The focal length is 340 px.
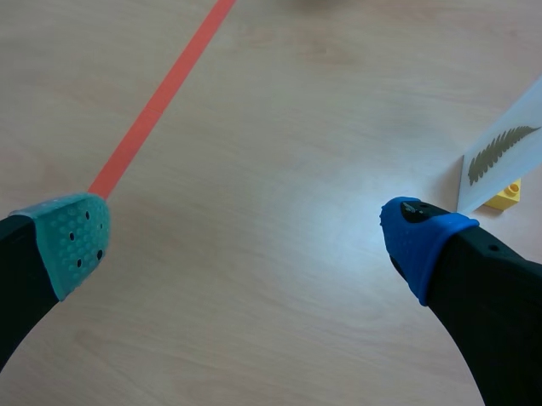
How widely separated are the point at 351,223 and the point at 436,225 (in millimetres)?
194

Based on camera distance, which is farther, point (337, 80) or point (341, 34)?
point (341, 34)

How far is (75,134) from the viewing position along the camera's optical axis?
1.046 feet

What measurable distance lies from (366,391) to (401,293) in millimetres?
75

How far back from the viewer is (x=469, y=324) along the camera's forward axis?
0.254ft

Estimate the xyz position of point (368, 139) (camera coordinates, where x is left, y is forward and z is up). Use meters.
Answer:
(-0.091, 0.309, 0.060)

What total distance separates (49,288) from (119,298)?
0.608 feet

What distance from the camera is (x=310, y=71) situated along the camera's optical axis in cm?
34.3

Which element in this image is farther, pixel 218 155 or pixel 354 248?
pixel 218 155

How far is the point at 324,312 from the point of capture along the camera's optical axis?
0.819ft

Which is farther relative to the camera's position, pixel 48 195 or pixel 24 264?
pixel 48 195

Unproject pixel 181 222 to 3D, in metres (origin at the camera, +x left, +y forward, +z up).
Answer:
(0.074, 0.281, -0.016)

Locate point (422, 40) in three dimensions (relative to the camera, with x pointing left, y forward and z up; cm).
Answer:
(-16.6, 35.8, 17.9)

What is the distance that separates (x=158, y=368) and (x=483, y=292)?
231 mm

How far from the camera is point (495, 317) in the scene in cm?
6.9

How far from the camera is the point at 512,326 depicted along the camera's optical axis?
64 millimetres

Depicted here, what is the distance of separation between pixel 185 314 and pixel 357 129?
0.221 m

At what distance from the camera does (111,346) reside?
0.800ft

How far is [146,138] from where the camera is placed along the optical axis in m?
0.315

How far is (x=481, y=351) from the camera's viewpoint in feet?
0.242

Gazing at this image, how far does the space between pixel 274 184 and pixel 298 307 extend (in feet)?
0.346

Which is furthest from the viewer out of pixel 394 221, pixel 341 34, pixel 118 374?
pixel 341 34

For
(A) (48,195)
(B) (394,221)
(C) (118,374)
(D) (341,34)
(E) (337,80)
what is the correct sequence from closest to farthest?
(B) (394,221), (C) (118,374), (A) (48,195), (E) (337,80), (D) (341,34)
